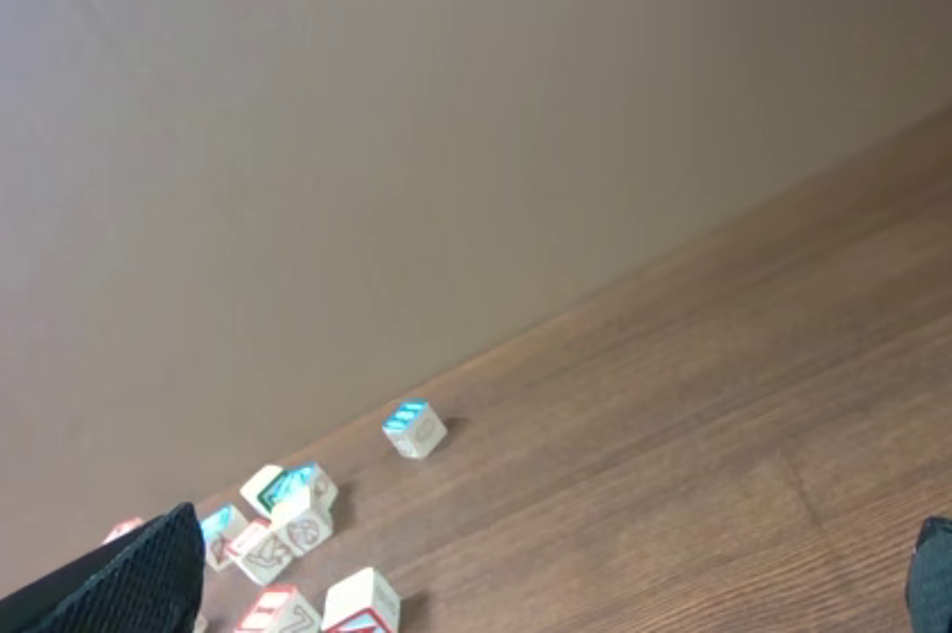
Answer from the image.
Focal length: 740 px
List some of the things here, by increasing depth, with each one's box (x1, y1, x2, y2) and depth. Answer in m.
white letter block: [226, 520, 294, 586], 0.500 m
white letter block: [271, 491, 332, 556], 0.503 m
white letter block: [384, 400, 448, 459], 0.538 m
white letter block: [240, 463, 339, 518], 0.557 m

